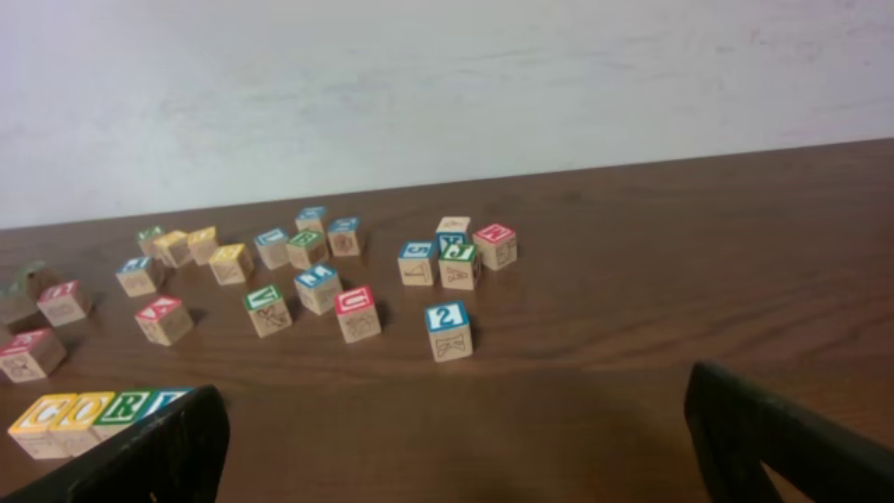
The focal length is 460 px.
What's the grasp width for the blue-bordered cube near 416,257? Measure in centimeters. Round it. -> I'd put it at 3 cm.
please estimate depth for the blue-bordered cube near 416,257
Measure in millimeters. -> Estimated at 408 mm.
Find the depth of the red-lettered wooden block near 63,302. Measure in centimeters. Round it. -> Somewhere near 44 cm.
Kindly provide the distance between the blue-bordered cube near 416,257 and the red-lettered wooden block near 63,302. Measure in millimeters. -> Around 351 mm, point to point.
